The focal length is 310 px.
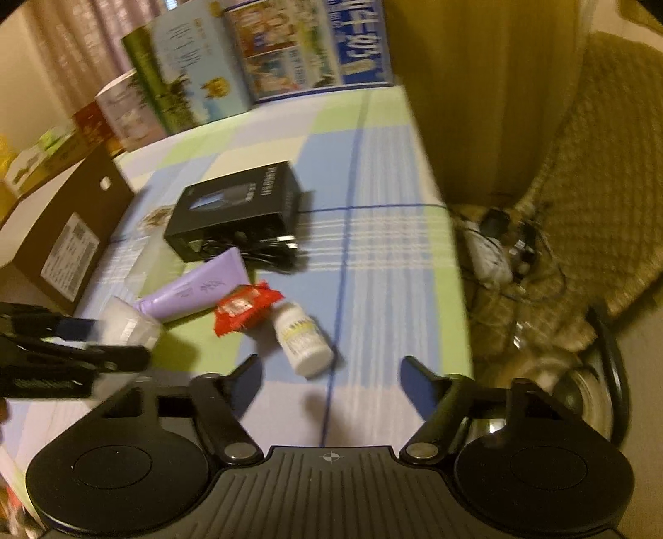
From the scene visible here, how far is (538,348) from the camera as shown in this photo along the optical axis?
325 mm

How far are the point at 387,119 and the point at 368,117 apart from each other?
0.03 m

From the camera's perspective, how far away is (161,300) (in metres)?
0.24

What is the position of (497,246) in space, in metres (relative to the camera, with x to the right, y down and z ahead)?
(0.336, -0.083, 0.560)

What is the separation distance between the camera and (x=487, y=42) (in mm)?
434

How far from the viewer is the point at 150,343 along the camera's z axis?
0.19 meters

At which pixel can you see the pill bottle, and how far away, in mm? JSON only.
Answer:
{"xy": [305, 338], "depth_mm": 189}

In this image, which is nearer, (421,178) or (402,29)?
(421,178)

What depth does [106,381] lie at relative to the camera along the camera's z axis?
14.0cm

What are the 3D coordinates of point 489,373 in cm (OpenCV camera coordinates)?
(19.7, 10.7, 33.9)

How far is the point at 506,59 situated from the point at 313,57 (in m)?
0.42

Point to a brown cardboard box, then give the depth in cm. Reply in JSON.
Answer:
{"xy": [66, 240], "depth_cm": 28.6}

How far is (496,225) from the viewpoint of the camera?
1.863 ft

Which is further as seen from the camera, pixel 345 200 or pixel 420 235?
pixel 345 200

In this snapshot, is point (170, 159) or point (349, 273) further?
point (170, 159)

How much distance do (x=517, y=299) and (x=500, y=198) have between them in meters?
0.53

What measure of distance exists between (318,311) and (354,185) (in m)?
0.15

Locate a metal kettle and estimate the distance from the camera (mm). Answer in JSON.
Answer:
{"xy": [580, 398], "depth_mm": 225}

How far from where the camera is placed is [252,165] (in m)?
0.39

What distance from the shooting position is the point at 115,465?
4.3 cm
